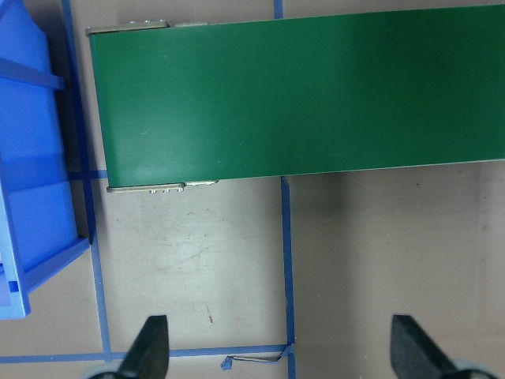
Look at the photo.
Operator: Suppose you drive the end effector forward by 0.3 meters. Would you still come up short of the blue bin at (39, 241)? (Y/N)
Robot: N
Operator: The blue bin: left or right of the hand?
Robot: left
